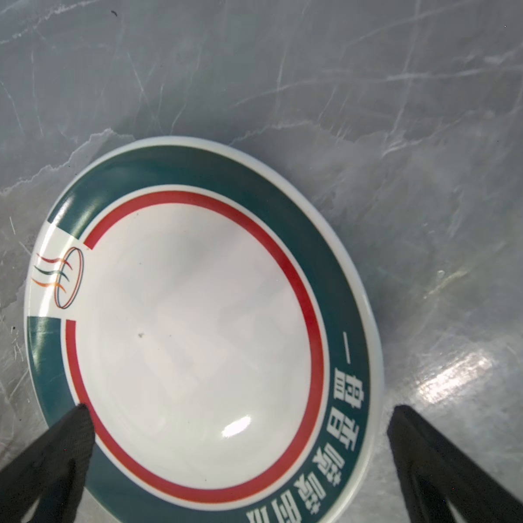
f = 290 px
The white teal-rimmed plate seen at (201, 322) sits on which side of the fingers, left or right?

left

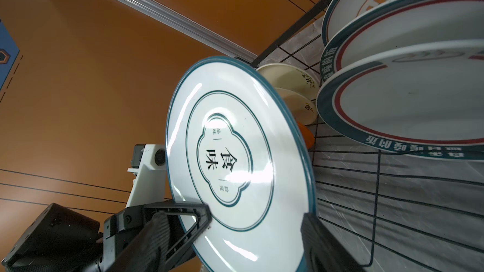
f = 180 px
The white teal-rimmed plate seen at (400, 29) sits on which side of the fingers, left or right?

right

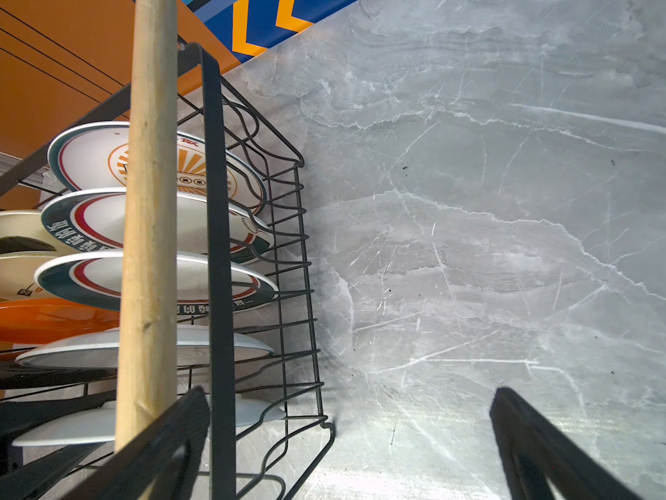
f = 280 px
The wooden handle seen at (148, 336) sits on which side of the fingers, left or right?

left

